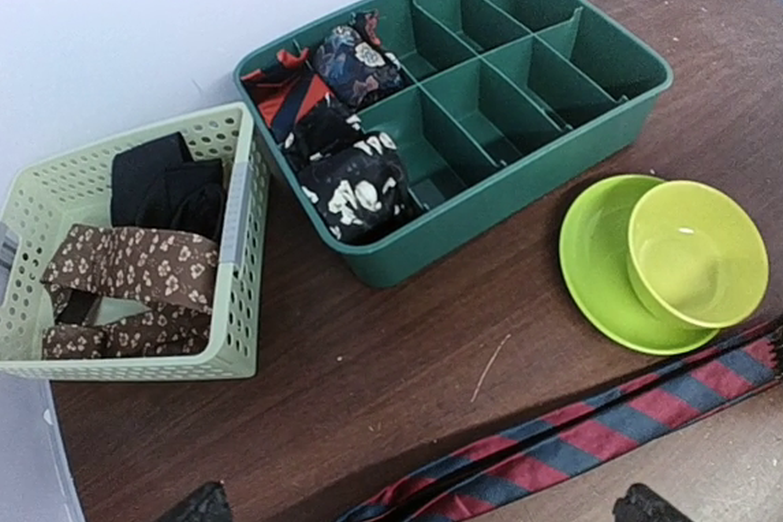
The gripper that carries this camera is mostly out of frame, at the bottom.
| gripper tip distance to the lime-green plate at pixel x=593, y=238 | 29.2 centimeters |
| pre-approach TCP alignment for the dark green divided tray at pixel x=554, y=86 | Right: 11.5 centimeters, then up: 8.8 centimeters |
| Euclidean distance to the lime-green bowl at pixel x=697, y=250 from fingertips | 32.3 centimeters |
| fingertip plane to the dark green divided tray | 35.0 centimeters |
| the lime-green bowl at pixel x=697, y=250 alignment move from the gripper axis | Right: 21.7 centimeters, then down: 2.4 centimeters |
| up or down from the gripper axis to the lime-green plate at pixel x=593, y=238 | Down |
